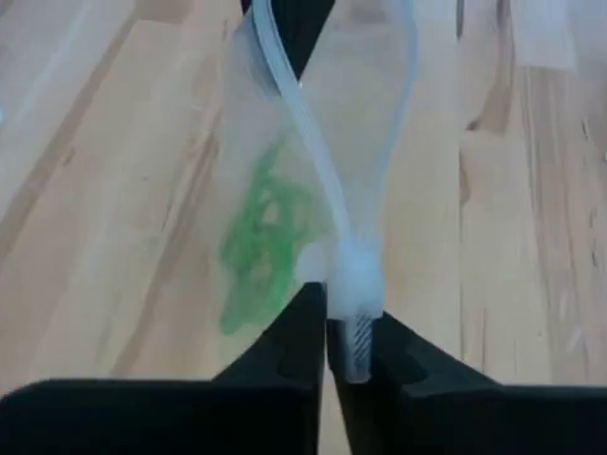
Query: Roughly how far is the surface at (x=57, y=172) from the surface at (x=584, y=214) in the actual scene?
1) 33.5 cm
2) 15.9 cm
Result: 1)
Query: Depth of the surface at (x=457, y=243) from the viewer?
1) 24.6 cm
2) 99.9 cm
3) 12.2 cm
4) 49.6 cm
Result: 1)
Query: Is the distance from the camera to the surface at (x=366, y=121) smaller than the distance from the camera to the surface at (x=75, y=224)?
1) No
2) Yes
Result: 1)
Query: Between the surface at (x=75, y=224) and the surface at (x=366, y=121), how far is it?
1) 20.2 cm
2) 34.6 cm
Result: 1)
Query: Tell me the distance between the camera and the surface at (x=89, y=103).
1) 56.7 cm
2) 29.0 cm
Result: 2)
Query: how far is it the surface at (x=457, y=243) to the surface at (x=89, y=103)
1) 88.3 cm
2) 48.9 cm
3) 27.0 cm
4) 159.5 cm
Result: 3)
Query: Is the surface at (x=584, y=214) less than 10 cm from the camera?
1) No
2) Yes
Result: 1)
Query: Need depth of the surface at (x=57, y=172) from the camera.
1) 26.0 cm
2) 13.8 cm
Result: 1)
